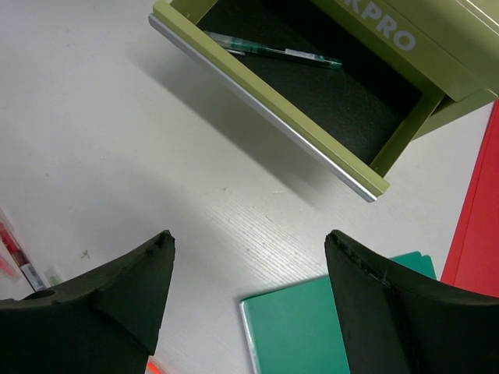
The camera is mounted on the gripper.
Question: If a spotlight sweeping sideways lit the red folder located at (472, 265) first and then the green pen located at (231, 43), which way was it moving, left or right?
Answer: Left

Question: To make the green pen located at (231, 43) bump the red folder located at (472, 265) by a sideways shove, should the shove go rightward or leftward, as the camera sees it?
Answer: Rightward

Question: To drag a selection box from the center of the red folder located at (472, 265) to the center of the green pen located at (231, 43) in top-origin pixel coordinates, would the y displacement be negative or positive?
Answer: Negative

